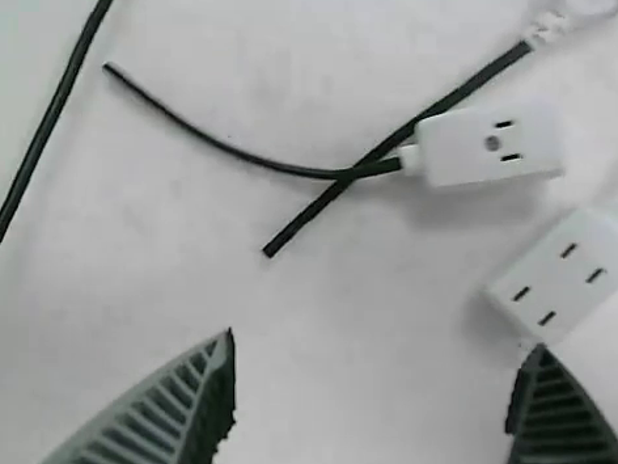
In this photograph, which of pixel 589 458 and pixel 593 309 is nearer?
pixel 589 458

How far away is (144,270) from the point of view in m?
0.22

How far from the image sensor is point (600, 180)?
0.22 meters

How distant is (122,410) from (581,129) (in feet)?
0.62

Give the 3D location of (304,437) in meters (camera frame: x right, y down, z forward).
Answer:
(-0.002, 0.077, 0.225)

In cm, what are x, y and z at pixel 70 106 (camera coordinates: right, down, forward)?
(-9.0, -4.7, 21.9)

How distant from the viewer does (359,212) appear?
0.22 metres

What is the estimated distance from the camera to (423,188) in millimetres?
221

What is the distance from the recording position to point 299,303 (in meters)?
0.22

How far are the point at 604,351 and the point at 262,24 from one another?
0.560 ft

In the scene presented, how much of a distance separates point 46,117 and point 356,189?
119 mm

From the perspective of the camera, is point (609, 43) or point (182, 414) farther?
point (609, 43)

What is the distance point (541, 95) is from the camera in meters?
0.22

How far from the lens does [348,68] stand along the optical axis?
21.9cm

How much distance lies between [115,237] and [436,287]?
12.1 centimetres

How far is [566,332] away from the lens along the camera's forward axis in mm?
224

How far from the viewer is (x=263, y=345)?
0.733 feet

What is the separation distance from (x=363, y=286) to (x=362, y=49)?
0.09m

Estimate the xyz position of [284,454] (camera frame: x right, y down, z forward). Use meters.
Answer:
(-0.009, 0.084, 0.226)

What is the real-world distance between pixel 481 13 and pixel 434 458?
16.1cm
